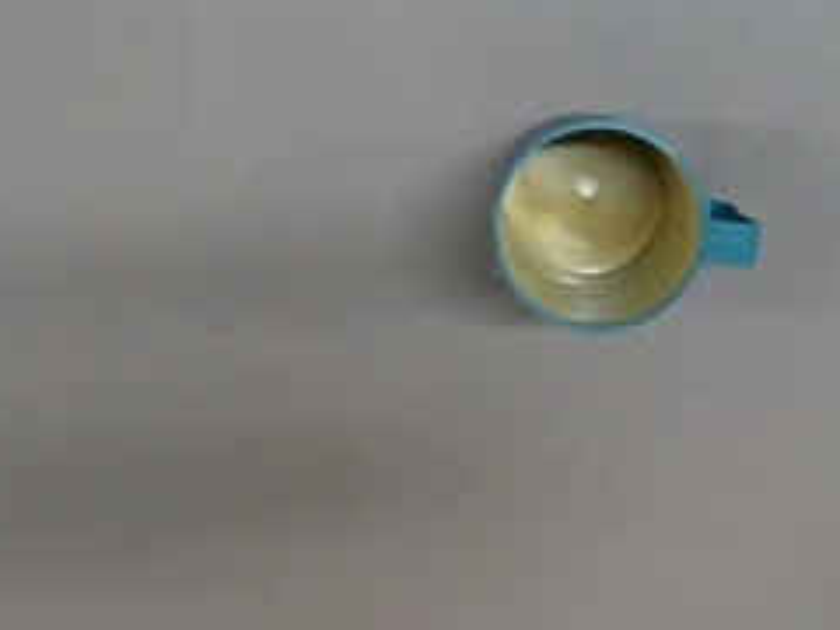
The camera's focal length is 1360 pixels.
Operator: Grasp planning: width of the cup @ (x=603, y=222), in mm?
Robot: About 96 millimeters
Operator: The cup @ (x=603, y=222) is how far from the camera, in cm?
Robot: About 60.9 centimeters
